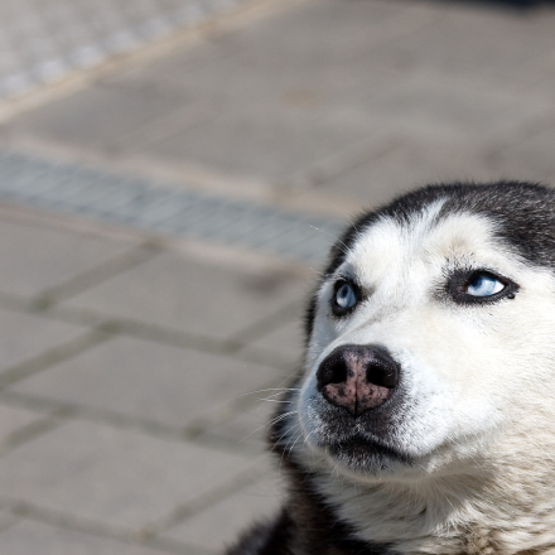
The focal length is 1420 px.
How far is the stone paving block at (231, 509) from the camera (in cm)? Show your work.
Endpoints: (168, 538), (281, 477)
Physical span ≈ 41.1 cm
Span in the image = √((281 − 168)² + (538 − 477)²) = 128 px
Distance = focal length × physical span / span in the image = 1420 × 41.1 / 128 = 456.0 cm
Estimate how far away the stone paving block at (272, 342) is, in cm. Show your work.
Endpoints: (244, 350), (303, 349)
Physical span ≈ 22.8 cm
Span in the image = √((303 − 244)² + (350 − 349)²) = 59 px
Distance = focal length × physical span / span in the image = 1420 × 22.8 / 59 = 548.7 cm
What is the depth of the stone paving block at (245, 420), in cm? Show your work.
Endpoints: (208, 435), (279, 390)
Physical span ≈ 29.8 cm
Span in the image = √((279 − 208)² + (435 − 390)²) = 84 px
Distance = focal length × physical span / span in the image = 1420 × 29.8 / 84 = 503.8 cm
